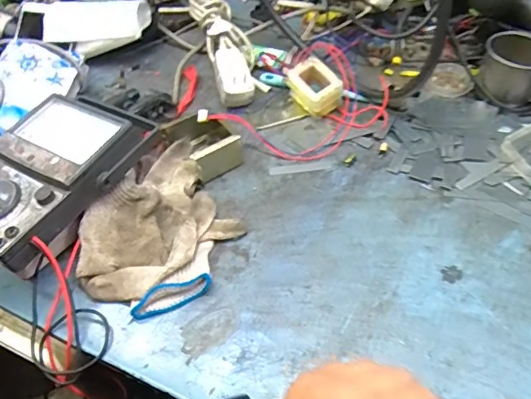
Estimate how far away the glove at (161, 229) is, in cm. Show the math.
Opposite edges: (81, 286), (213, 199)
Physical size ≈ 15.2 cm
Apparent size = √((213 - 81)² + (286 - 199)²) = 158 px
Focal length ≈ 470 px
Distance = focal length × physical size / apparent size = 470 × 15.2 / 158 = 45.2 cm
